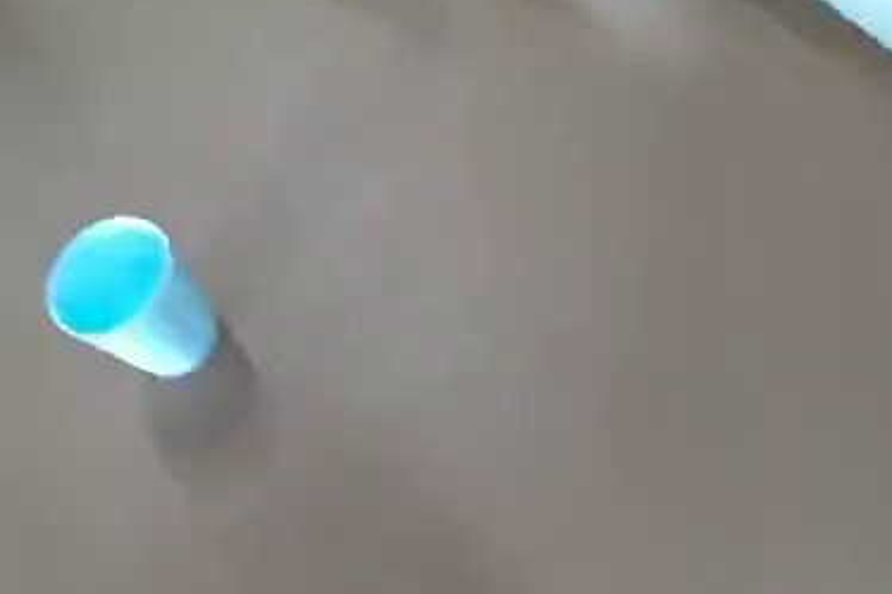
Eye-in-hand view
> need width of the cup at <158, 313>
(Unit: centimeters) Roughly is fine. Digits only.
10
